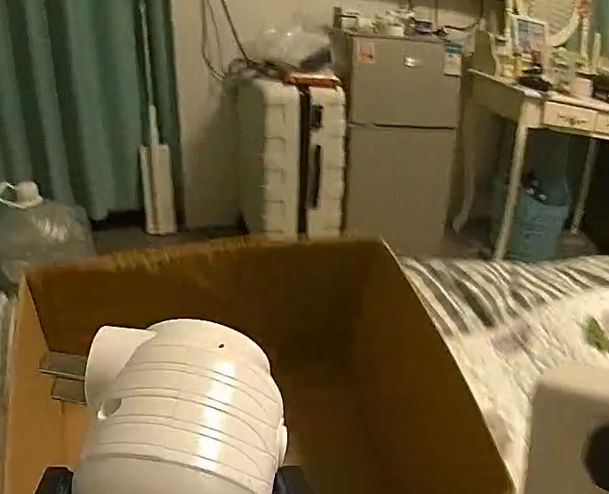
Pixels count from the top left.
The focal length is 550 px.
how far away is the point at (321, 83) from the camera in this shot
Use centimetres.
Roughly 166 cm from the viewpoint.
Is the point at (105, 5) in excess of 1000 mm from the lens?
Yes.
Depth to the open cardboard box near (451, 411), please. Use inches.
Estimated at 11 in.
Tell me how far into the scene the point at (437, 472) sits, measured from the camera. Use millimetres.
281 mm from the camera.
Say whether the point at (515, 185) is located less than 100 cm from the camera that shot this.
No.
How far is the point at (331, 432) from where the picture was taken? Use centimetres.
Approximately 36 cm.
